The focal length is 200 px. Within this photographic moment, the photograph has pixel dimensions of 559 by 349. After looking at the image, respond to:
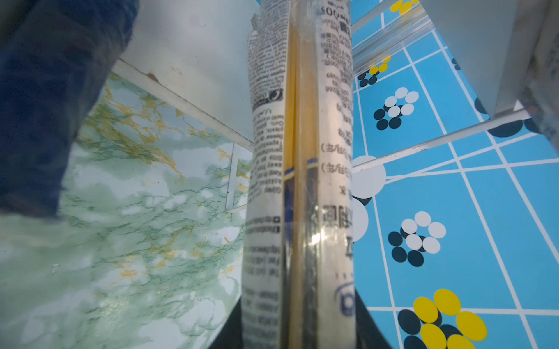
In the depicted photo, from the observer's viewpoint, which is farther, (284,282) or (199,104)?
(199,104)

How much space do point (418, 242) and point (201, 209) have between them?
12.61 inches

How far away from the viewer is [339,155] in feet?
0.225

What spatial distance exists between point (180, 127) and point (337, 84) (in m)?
0.279

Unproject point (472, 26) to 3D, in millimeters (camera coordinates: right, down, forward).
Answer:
(122, -93, 134)

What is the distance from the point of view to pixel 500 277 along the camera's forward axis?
0.235 meters

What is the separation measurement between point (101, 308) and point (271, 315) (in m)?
0.220

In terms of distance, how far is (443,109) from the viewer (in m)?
0.315

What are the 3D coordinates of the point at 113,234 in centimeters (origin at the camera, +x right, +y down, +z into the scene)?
(-18.3, 6.1, 19.6)

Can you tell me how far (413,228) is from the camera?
0.301 meters

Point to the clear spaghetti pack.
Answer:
(302, 181)

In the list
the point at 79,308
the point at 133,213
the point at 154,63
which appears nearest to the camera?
the point at 154,63

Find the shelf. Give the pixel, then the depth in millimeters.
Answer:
(194, 54), 137 millimeters

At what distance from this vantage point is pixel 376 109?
383mm

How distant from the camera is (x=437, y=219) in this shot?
0.285 m

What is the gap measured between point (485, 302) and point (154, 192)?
421 mm

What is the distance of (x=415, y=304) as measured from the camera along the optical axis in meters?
0.277

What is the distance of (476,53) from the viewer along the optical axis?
140 millimetres

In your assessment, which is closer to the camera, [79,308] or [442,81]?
[79,308]
